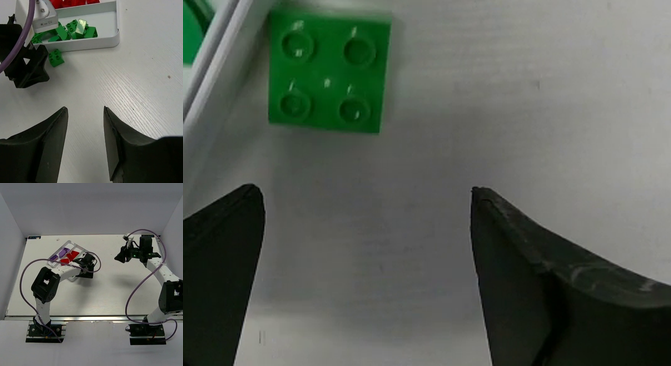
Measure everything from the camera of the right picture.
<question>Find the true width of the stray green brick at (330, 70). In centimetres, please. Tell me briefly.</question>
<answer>Close to 3.1 cm.</answer>
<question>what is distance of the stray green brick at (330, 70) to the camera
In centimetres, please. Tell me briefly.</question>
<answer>Around 13.3 cm.</answer>
